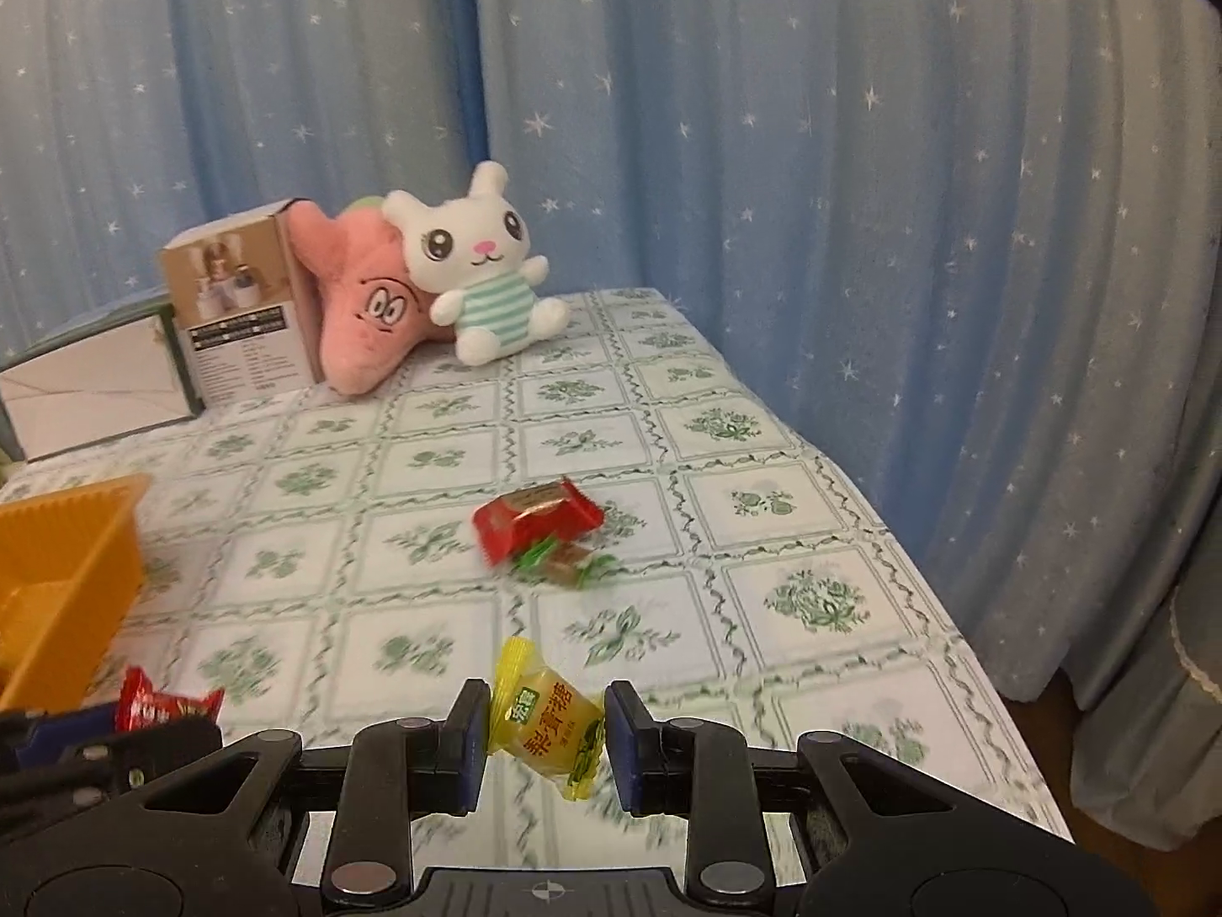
A rope from the camera is just long enough to reach the red snack packet near (541, 512). Would it reach the yellow candy packet near (546, 725) too?
Answer: yes
In a horizontally flipped print of this photo, which half, left or right, should you tell a friend to check for the part of the orange bin near (45, 573)?
Answer: right
